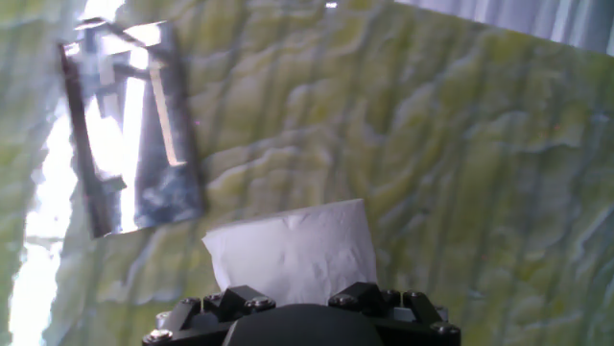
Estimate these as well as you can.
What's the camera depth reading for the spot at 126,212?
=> About 41.1 cm
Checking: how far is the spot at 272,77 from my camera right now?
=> About 41.5 cm
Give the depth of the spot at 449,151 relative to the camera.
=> About 42.5 cm
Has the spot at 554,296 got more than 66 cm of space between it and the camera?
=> No
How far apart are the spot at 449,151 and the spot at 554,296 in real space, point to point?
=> About 18.0 cm
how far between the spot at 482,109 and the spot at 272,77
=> About 20.6 cm
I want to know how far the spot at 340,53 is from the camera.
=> About 41.7 cm
